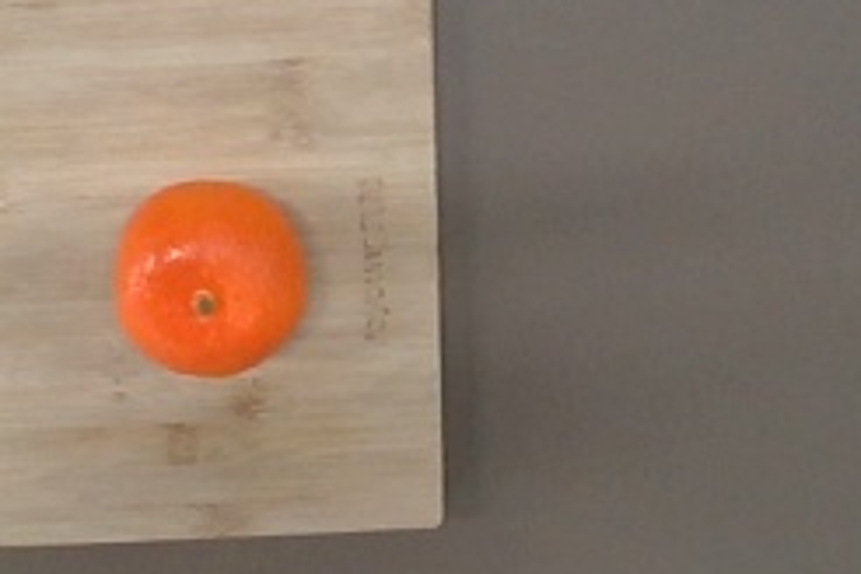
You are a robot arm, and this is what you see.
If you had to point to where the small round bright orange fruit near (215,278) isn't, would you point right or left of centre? Right
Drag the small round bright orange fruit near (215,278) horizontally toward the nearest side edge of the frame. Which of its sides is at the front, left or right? Left
